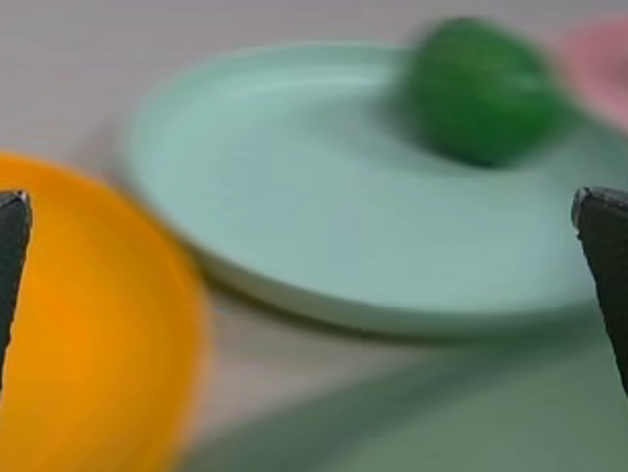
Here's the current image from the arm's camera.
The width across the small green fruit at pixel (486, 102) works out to 5.6 cm.
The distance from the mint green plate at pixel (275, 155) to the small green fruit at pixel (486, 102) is 8.7 cm.
